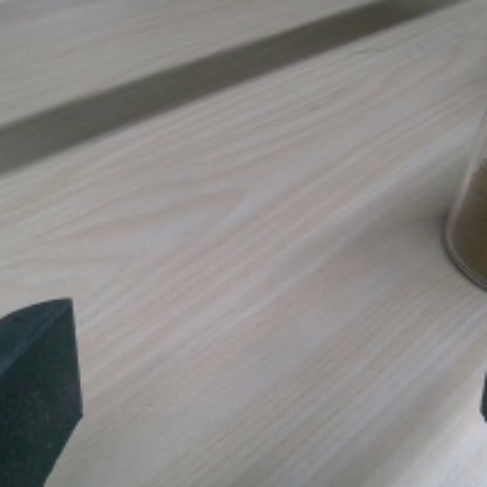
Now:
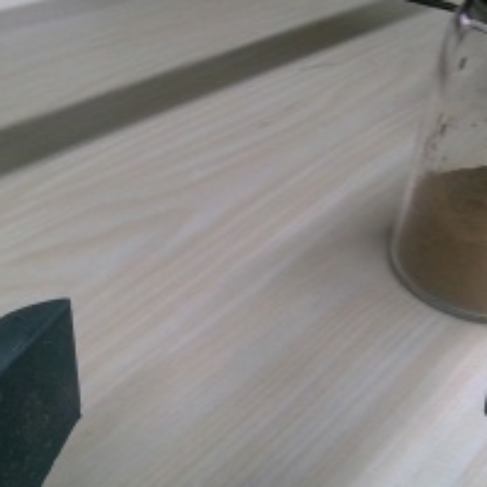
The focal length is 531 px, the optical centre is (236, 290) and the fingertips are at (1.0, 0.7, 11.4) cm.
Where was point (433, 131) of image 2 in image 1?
out of view
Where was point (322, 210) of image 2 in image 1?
[377, 193]
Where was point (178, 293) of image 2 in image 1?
[234, 271]
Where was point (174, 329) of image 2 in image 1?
[231, 306]
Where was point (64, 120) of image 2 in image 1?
[114, 100]
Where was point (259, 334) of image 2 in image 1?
[315, 314]
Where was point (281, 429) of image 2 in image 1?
[337, 408]
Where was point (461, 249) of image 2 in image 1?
out of view
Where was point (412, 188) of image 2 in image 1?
[473, 172]
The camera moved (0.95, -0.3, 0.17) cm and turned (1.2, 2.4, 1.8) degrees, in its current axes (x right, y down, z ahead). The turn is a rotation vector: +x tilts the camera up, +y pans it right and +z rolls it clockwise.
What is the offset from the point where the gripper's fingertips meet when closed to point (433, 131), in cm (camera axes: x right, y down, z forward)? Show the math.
In image 1: out of view, so can't triangulate
Depth: about 13.9 cm
Right of the camera = (x - centre x) * depth / focal length = (433 - 236) * 13.9 / 531 = 5.2 cm
Down from the camera = (y - centre y) * depth / focal length = (131 - 290) * 13.9 / 531 = -4.2 cm
From the fingertips = (right, down, depth) - fingertips = (5.2, -4.2, 13.9) - (1.0, 0.7, 11.4) = (4.2, -4.9, 2.5) cm
Between the fingers? no
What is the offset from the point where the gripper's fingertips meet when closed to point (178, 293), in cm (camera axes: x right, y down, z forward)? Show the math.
In image 1: (234, 271)
Lens distortion: small
With the camera's turn undone = (234, 271) rotated by (-1.2, -2.4, -1.8) degrees = (211, 283)
Parallax in x = 211 - 178 = 33 px
Pixels from centre = 211 - 236 = -25 px
Depth = (focal length * move right - pixels from centre * move ahead) / parallax = (531 * 0.95 - (-25) * 0.17) / 33 = (504.45 - (-4.25)) / 33 = 508.7 / 33 = 15.4 cm
Right of the camera = (x - centre x) * depth / focal length = (178 - 236) * 15.4 / 531 = -1.7 cm
Down from the camera = (y - centre y) * depth / focal length = (293 - 290) * 15.4 / 531 = 0.1 cm
From the fingertips = (right, down, depth) - fingertips = (-1.7, 0.1, 15.4) - (1.0, 0.7, 11.4) = (-2.7, -0.6, 4.0) cm
Between the fingers? no
